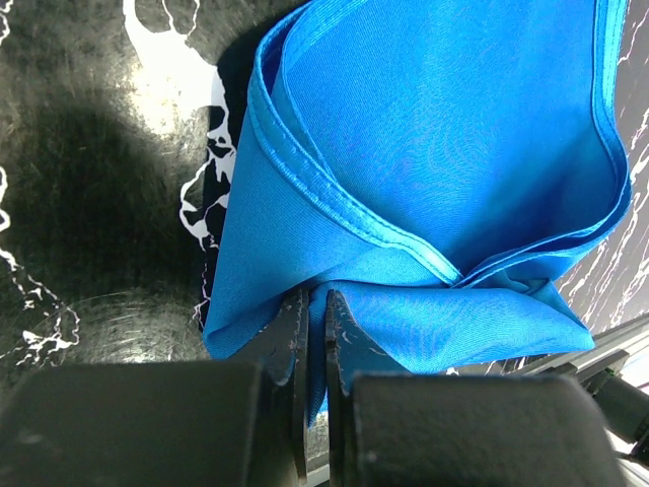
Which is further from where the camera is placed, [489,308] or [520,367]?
[520,367]

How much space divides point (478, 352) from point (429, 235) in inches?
2.43

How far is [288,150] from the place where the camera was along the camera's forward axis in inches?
4.09

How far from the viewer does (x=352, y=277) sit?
0.493 feet

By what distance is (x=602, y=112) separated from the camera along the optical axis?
21.5cm

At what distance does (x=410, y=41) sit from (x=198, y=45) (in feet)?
0.244

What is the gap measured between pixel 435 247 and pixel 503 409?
0.520ft

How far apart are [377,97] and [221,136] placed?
0.058 m

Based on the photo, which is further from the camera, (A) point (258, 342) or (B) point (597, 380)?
(A) point (258, 342)

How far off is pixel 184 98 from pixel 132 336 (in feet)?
0.238

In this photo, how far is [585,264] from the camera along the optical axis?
324 mm

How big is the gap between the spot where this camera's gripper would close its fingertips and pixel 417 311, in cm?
4.5

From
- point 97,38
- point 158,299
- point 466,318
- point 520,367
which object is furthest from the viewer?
point 520,367

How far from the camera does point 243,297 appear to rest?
0.122m

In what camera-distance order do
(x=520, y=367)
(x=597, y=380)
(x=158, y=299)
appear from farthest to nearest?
(x=520, y=367)
(x=158, y=299)
(x=597, y=380)

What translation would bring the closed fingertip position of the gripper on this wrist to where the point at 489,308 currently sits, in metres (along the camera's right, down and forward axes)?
(0.079, 0.010, 0.037)

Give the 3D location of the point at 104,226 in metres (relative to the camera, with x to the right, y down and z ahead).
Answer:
(-0.059, -0.005, 0.104)

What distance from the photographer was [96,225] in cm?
10.3

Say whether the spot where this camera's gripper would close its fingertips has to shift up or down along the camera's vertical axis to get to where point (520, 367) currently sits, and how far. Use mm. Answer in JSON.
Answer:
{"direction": "down", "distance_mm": 85}

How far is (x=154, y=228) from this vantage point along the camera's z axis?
0.366 feet

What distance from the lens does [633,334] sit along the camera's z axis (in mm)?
552

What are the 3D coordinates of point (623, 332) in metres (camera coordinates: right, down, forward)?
(0.389, 0.111, 0.512)

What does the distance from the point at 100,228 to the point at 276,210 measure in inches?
1.83

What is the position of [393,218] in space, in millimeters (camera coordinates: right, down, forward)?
(28, -12, 166)

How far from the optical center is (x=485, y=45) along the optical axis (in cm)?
15.7

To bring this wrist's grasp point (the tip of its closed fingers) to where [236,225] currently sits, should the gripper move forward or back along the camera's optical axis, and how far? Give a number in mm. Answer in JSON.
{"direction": "back", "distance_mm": 35}

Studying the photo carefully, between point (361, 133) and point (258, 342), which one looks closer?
point (258, 342)
